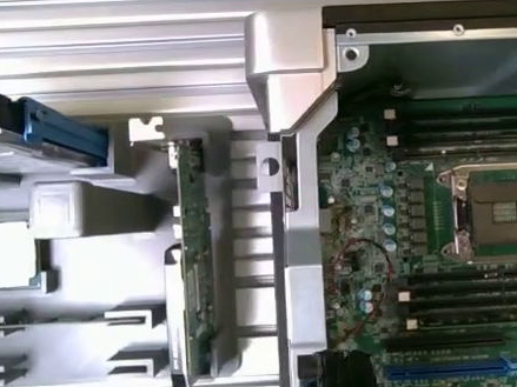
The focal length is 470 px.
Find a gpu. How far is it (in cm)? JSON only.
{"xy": [194, 257], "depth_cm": 31.1}
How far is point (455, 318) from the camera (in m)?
0.35
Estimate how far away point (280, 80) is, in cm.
21.4
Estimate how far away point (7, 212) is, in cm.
37.0
